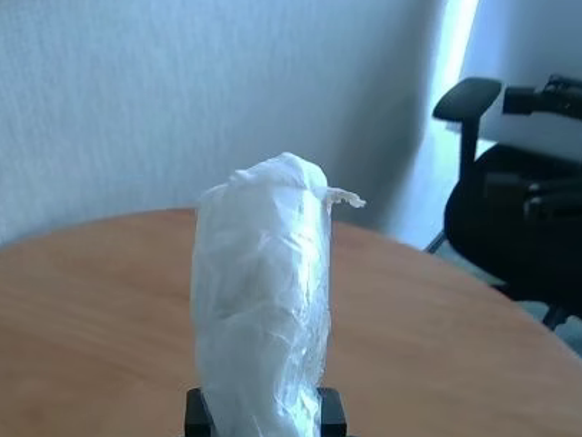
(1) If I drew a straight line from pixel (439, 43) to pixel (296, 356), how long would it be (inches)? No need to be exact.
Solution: 48 inches
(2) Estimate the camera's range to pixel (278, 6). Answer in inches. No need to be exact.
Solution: 30 inches
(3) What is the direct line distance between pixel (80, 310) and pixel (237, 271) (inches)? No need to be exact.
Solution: 13 inches
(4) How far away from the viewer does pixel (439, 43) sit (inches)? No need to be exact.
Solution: 50 inches
